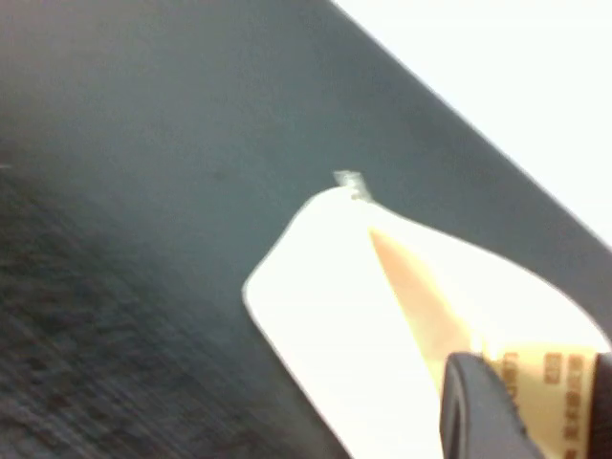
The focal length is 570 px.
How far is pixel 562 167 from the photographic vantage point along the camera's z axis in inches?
15.50

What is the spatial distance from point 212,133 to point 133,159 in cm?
4.2

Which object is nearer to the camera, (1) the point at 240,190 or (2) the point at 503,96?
(1) the point at 240,190

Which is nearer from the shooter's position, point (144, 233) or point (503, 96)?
point (144, 233)

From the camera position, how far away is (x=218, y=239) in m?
0.281

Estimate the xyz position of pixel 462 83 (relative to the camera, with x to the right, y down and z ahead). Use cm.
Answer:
(11.1, -10.3, 39.2)

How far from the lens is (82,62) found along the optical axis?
287 mm

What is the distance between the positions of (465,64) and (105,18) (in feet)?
0.746

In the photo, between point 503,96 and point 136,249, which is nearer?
point 136,249

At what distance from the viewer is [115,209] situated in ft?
0.878

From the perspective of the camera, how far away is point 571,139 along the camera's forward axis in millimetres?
381

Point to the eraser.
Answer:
(537, 394)

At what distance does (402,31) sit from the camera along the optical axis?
386 millimetres

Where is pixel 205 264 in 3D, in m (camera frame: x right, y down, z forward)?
(-0.044, 0.014, 0.275)

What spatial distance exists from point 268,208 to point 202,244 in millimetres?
39

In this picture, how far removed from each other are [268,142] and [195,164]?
0.041 m

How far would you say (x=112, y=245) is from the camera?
0.262 metres

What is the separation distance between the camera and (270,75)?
0.315 meters
